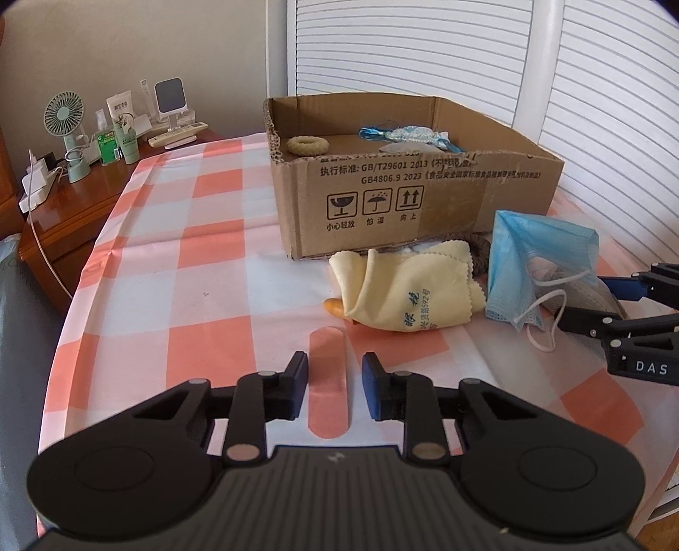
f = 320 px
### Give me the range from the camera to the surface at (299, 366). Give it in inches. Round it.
5

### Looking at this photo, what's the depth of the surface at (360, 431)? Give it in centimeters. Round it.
14

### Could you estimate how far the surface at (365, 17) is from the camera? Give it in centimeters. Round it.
54

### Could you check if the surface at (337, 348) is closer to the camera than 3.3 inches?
No.

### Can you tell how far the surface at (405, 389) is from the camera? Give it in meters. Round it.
0.10

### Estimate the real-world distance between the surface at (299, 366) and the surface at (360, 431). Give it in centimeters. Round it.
5

